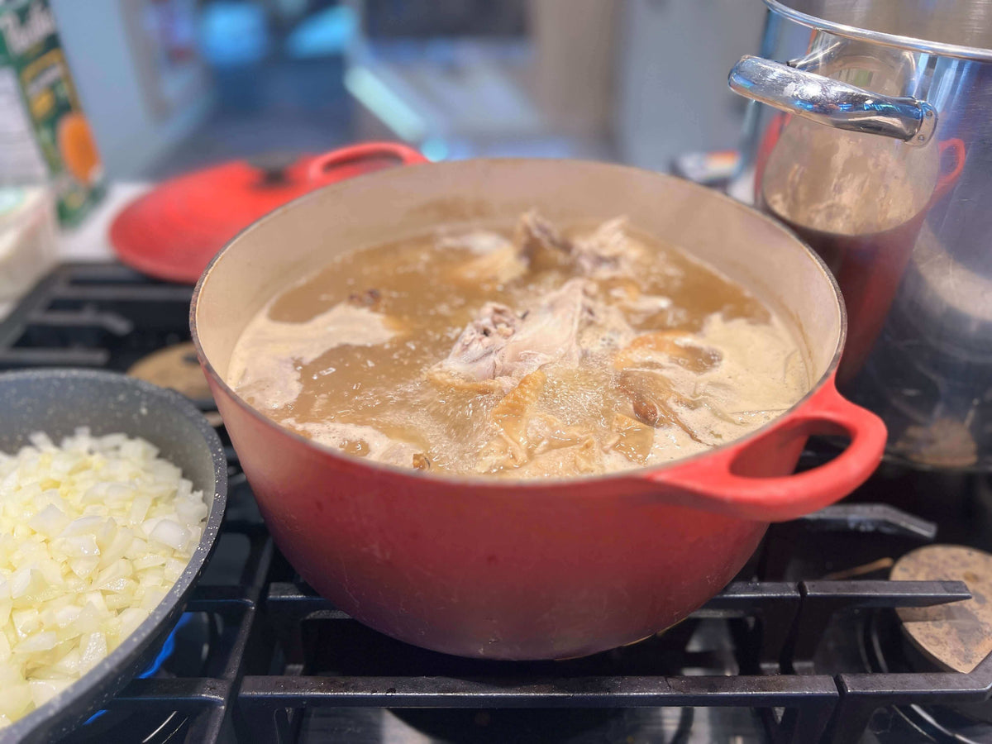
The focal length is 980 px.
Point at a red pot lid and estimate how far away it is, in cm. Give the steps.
Pixel: (226, 205)
Endpoints: (113, 247), (402, 145)
Size in the image = sqrt((402 - 113)^2 + (247 - 145)^2) = 306 px
Physical size ≈ 23.7 cm
Distance = focal length * physical size / size in the image = 980 * 23.7 / 306 = 75.9 cm
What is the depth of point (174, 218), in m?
0.759
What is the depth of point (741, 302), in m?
0.599
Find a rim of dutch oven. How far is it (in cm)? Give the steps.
Pixel: (522, 480)
Endpoints: (194, 341), (839, 346)
Size in the image = sqrt((839 - 194)^2 + (346 - 341)^2) = 645 px
Physical size ≈ 26.0 cm
Distance = focal length * physical size / size in the image = 980 * 26.0 / 645 = 39.5 cm
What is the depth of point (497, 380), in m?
0.520
